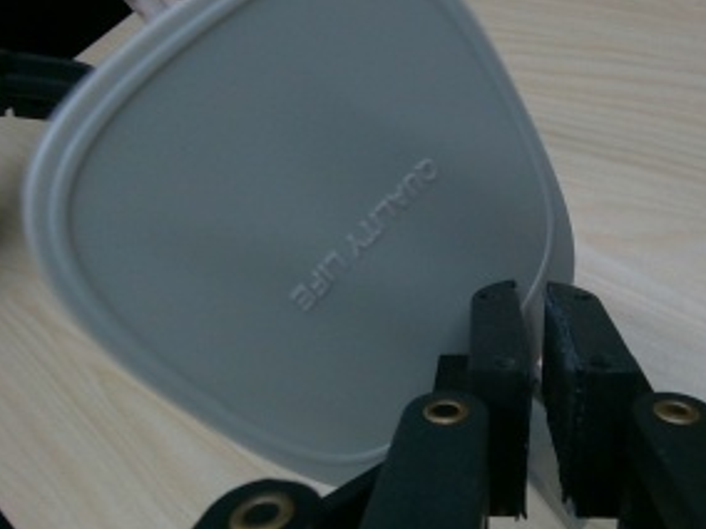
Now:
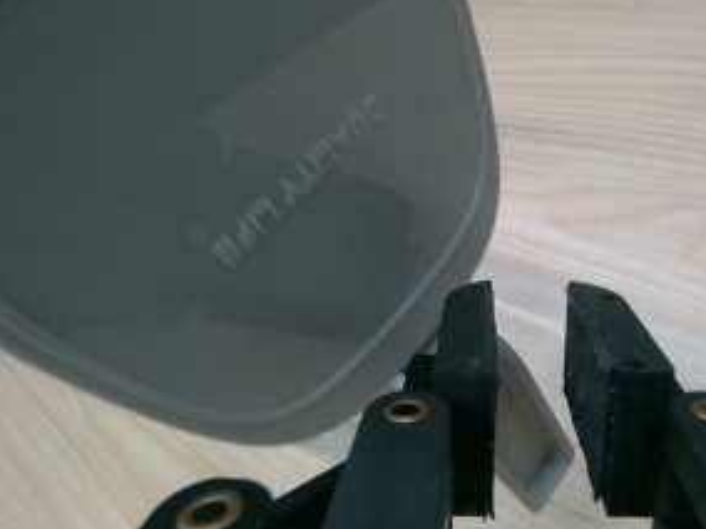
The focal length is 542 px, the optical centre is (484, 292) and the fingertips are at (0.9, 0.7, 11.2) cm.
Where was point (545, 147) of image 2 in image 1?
[577, 157]
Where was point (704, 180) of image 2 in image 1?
out of view
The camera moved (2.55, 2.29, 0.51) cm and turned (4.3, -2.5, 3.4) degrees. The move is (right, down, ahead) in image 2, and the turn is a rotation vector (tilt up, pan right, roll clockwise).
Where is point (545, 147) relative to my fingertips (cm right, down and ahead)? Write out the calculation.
Match in image 1: (577, 157)
Lens distortion: small
With the camera's turn undone = (577, 157) rotated by (-4.3, 2.5, -3.4) degrees = (593, 193)
Parallax in x = 593 - 545 = 48 px
Pixels from centre = 593 - 484 = 109 px
Depth = (focal length · move right - pixels from centre · move ahead) / parallax = (542 · 2.55 - 109 · 0.51) / 48 = (1382.1 - 55.59) / 48 = 1326.51 / 48 = 27.6 cm
Right of the camera = (x - centre x) · depth / focal length = (545 - 484) · 27.6 / 542 = 3.1 cm
Down from the camera = (y - centre y) · depth / focal length = (147 - 292) · 27.6 / 542 = -7.4 cm
Offset = (right, down, depth) - fingertips = (3.1, -7.4, 27.6) - (0.9, 0.7, 11.2) = (2.2, -8.1, 16.4) cm
Would the fingertips close on that exact spot? no
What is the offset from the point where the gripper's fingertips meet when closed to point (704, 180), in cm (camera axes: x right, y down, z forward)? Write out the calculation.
Match in image 1: out of view, so can't triangulate
Depth ≈ 23.8 cm
Right of the camera = (x - centre x) · depth / focal length = (704 - 484) · 23.8 / 542 = 9.7 cm
Down from the camera = (y - centre y) · depth / focal length = (180 - 292) · 23.8 / 542 = -4.9 cm
Offset = (right, down, depth) - fingertips = (9.7, -4.9, 23.8) - (0.9, 0.7, 11.2) = (8.8, -5.6, 12.6) cm
Would the fingertips close on that exact spot? no
